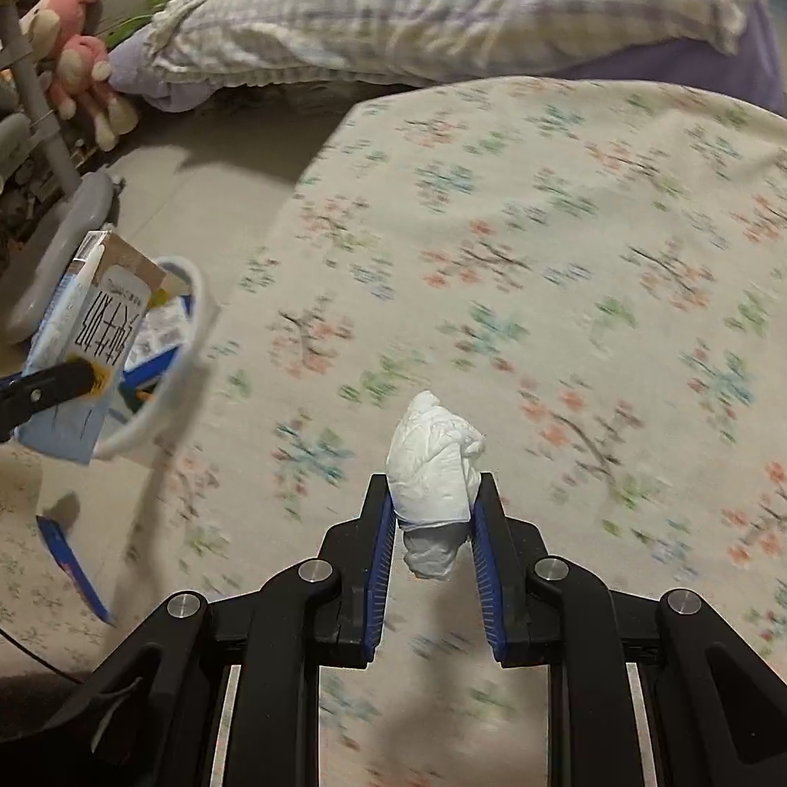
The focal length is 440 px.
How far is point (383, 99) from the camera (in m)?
0.351
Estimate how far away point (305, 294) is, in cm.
25.6
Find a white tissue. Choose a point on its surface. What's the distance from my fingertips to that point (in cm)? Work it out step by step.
Where the fingertips would meet: at (437, 497), depth ≈ 12.9 cm
White tissue: at (431, 474), depth ≈ 10.8 cm
Forward = object depth − fingertip depth = 10.8 − 12.9 = -2.1 cm
Right of the fingertips ≈ -0.1 cm
Down from the fingertips ≈ -1.2 cm
Distance = √(forward² + right² + down²) = √((-2.1)² + (-0.1)² + (-1.2)²) = 2.4 cm
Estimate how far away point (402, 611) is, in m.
0.171
